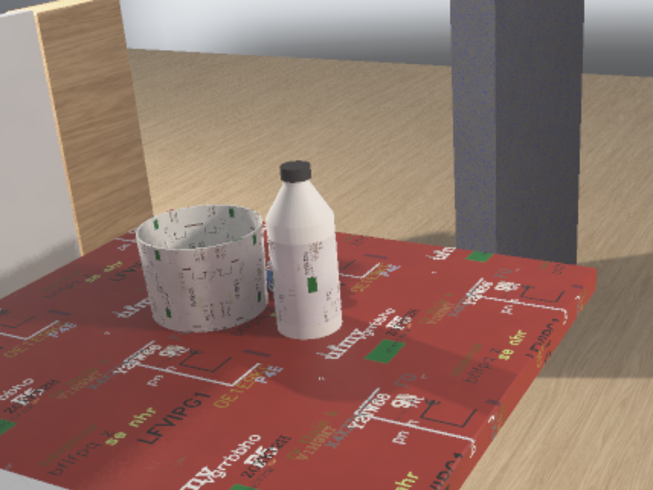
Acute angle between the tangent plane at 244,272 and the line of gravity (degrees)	2
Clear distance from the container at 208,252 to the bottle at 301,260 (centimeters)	3
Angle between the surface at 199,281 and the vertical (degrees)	2
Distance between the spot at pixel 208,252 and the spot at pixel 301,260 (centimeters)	10
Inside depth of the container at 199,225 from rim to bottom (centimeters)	9
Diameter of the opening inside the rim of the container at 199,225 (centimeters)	13
